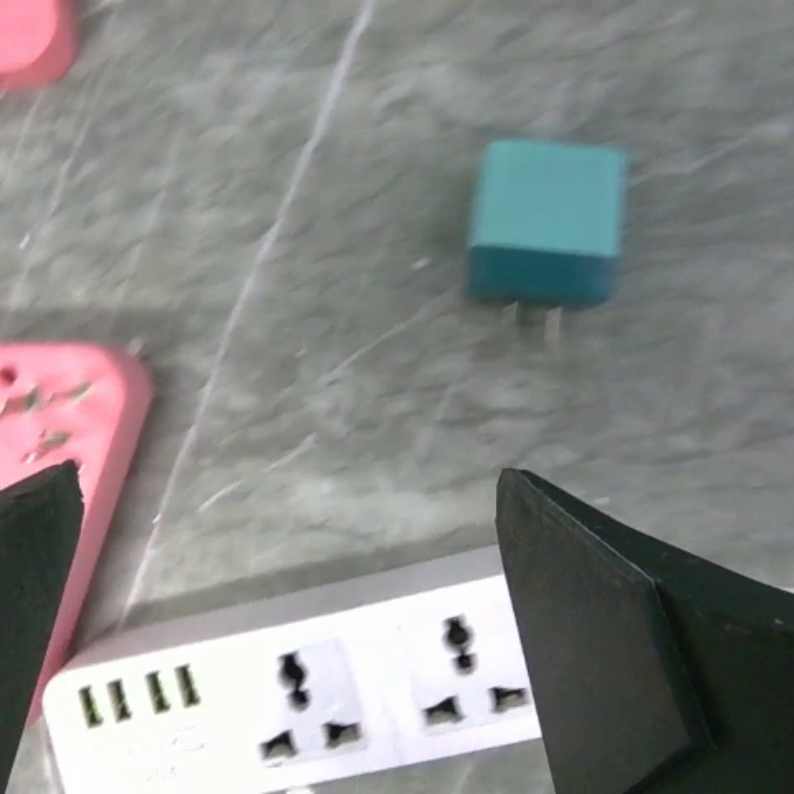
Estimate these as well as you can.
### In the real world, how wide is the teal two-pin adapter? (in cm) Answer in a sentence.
A gripper closing on the teal two-pin adapter needs an opening of about 4 centimeters.

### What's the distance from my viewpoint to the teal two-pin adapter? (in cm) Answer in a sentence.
The z-distance from the camera to the teal two-pin adapter is 20 centimeters.

